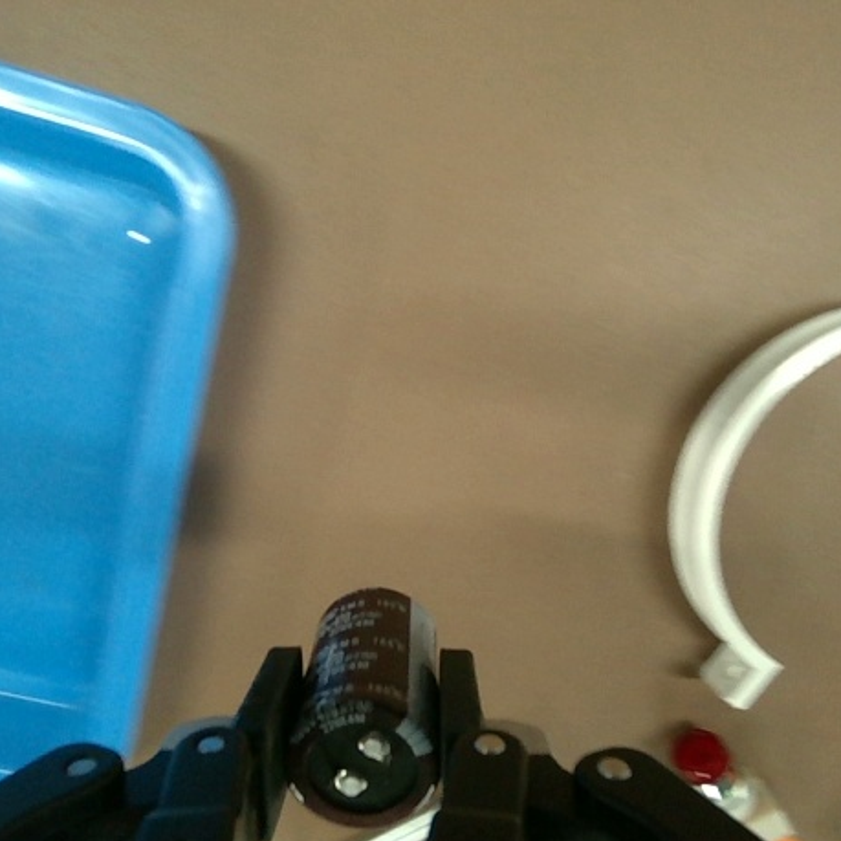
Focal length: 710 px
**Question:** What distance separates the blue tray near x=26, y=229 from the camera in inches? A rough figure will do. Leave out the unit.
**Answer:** 10

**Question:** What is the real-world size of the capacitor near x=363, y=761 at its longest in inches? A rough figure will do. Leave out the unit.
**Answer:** 2

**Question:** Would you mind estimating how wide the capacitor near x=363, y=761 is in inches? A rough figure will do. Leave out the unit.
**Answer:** 1

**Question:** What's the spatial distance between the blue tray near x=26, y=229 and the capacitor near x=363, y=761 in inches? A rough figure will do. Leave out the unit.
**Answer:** 9

